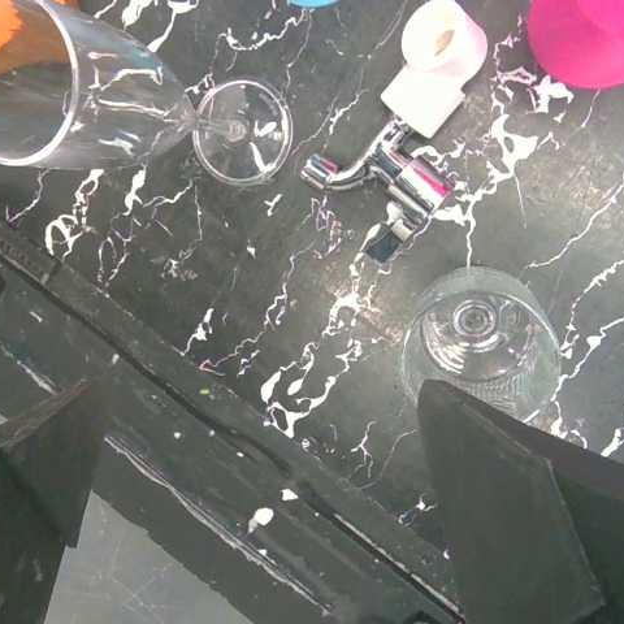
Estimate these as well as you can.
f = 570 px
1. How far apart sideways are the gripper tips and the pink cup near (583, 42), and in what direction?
Right by 16.3 centimetres.
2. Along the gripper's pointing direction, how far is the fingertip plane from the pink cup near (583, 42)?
20.4 centimetres.
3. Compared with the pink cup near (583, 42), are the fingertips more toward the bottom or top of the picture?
Bottom.
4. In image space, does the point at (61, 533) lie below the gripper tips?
Yes.
